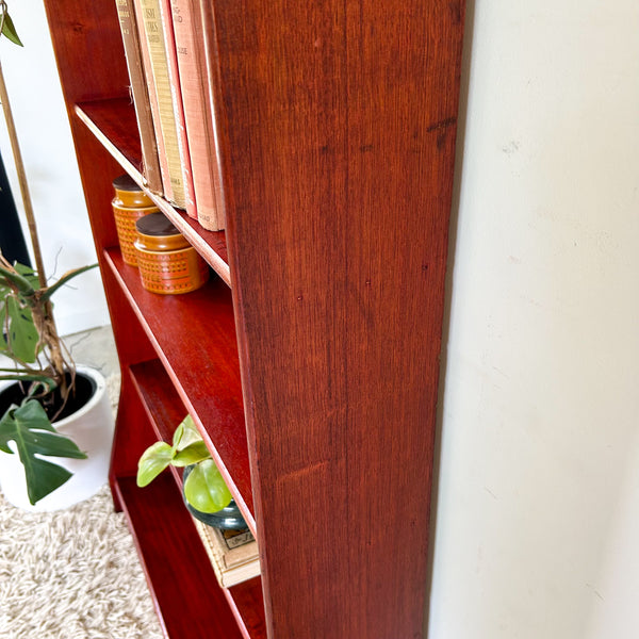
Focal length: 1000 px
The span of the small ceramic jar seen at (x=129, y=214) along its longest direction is 0.15 m.
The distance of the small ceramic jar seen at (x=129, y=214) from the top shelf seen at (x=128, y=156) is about 0.31 m.
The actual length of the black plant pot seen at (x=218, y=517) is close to 0.11 m.
